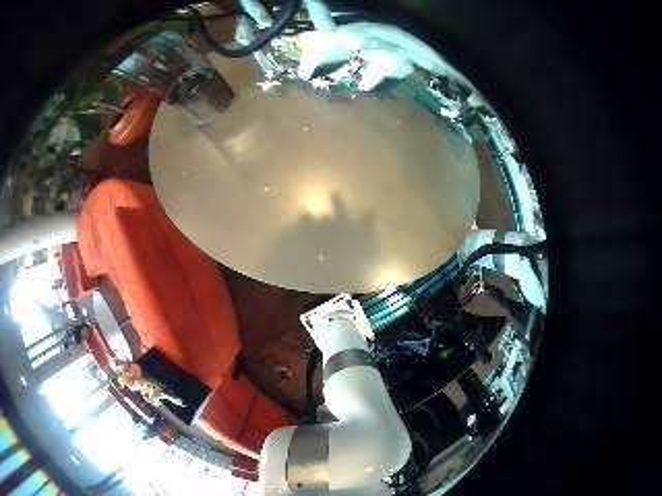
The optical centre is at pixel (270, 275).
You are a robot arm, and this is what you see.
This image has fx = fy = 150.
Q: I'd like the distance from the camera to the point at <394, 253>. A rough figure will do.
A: 22 centimetres.
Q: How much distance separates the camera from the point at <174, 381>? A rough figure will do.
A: 54 centimetres.
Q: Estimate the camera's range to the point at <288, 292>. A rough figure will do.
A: 100 centimetres.
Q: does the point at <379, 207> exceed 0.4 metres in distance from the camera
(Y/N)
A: N.
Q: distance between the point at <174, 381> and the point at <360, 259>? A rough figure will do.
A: 82 centimetres.
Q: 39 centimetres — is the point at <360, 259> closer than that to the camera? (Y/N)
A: Y.
